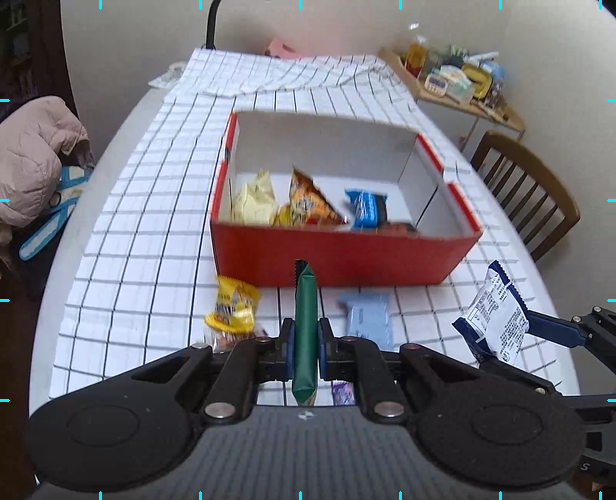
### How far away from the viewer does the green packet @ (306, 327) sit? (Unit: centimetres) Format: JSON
{"answer_cm": 13.2}

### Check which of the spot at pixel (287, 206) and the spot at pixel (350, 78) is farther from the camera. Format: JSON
{"answer": "spot at pixel (350, 78)"}

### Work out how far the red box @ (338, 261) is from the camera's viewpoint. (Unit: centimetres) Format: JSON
{"answer_cm": 28.1}

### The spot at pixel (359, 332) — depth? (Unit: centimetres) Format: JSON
{"answer_cm": 28.0}

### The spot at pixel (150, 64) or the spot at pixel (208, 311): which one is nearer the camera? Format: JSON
{"answer": "spot at pixel (208, 311)"}

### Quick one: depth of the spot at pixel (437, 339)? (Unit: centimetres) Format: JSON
{"answer_cm": 30.6}

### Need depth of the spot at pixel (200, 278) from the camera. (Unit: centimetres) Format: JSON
{"answer_cm": 31.2}

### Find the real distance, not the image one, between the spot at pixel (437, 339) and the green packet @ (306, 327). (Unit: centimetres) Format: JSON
{"answer_cm": 24.4}

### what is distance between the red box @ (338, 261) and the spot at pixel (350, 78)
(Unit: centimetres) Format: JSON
{"answer_cm": 71.9}

